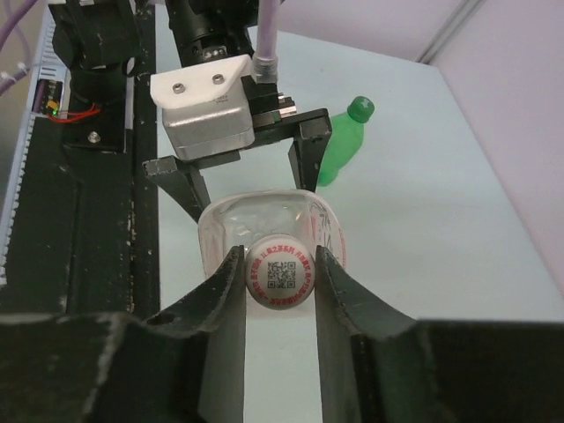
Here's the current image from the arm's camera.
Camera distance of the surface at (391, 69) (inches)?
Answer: Close to 32.2 inches.
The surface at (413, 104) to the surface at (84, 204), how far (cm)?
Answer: I get 68.8 centimeters.
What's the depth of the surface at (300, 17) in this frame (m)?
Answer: Around 0.773 meters.
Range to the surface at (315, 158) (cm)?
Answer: Depth: 25.9 centimeters.
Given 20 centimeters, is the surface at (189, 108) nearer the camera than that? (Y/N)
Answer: Y
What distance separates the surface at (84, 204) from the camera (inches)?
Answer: Roughly 16.0 inches.
